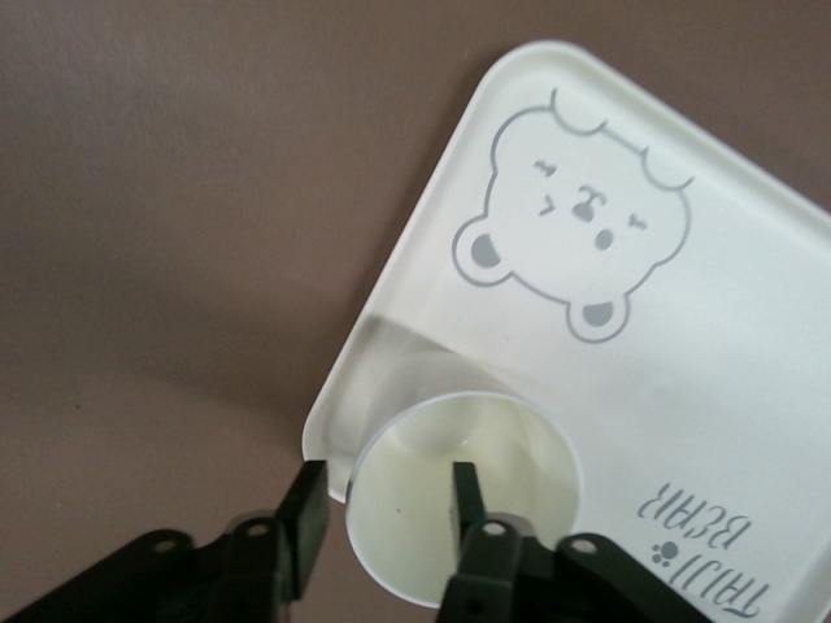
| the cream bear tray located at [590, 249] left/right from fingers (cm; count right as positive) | 8.9 |
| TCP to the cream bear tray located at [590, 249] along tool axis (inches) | 2.9 |
